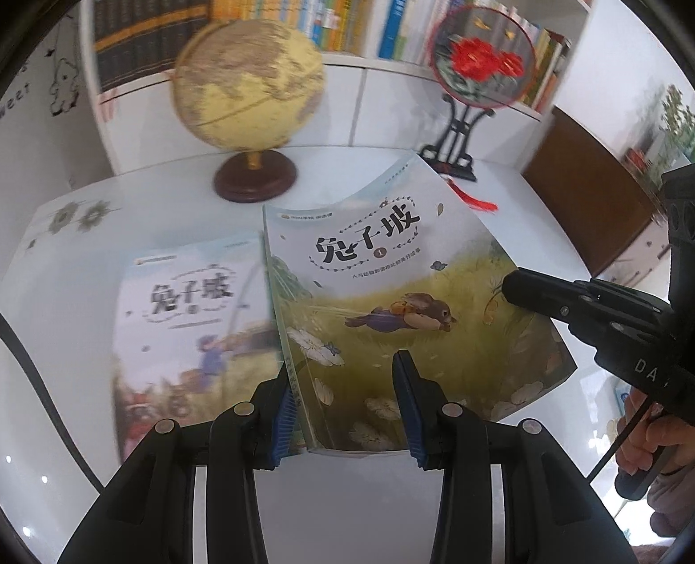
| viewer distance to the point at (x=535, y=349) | 0.12 metres |
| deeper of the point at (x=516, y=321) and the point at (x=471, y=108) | the point at (x=471, y=108) |
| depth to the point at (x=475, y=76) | 0.33 metres |
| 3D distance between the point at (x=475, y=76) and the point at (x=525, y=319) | 0.44 metres |
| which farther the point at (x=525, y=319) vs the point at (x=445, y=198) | the point at (x=445, y=198) |
